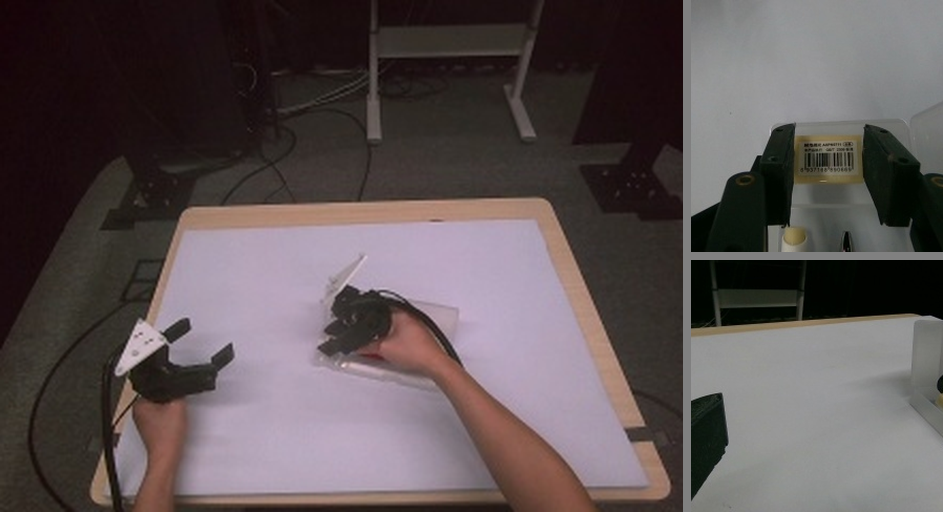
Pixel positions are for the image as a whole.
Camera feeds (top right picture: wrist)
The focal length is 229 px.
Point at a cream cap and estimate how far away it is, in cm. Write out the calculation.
Location: (794, 238)
Endpoints: (781, 239), (806, 239)
Apparent size = 806 - 781 = 25 px
Real size ~ 1.3 cm
Distance from the camera = focal length * real size / apparent size = 229 * 1.3 / 25 = 11.9 cm
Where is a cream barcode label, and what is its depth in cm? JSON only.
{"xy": [829, 160], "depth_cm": 9.1}
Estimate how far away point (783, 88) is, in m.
0.156
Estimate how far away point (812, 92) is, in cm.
15.2
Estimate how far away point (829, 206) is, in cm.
12.7
